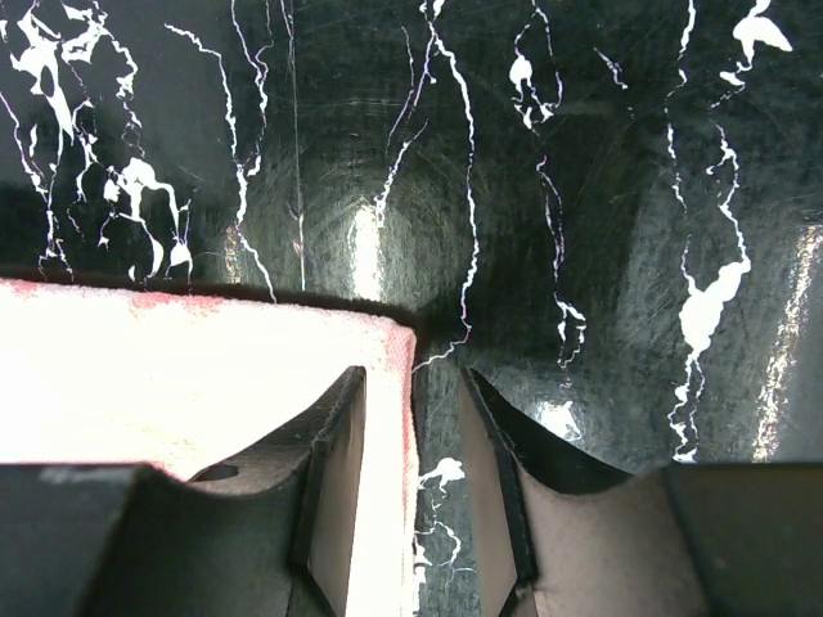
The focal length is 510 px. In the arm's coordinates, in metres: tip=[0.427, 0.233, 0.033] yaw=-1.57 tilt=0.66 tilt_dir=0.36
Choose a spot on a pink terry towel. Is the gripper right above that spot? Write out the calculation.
Pink terry towel: at (172, 382)
Spot straight below the gripper: (428, 355)
Gap right in the picture ≈ -0.094 m
Gap up in the picture ≈ -0.014 m
Picture right, in the arm's axes = (cos(yaw), sin(yaw)) = (cos(-1.57), sin(-1.57)) = (0.001, -1.000)
Picture up, in the arm's axes = (-sin(yaw), cos(yaw)) = (1.000, 0.001)
Move = gap right × picture right + gap up × picture up = -0.094 × (0.001, -1.000) + (-0.014) × (1.000, 0.001) = (-0.014, 0.094) m
Goal = tip + move = (0.427, 0.233) + (-0.014, 0.094) = (0.413, 0.327) m
Distance to move = √((-0.014)² + 0.094²) = 0.095 m
Lined up (within 0.02 m)? 0.095 ≥ 0.02, so no
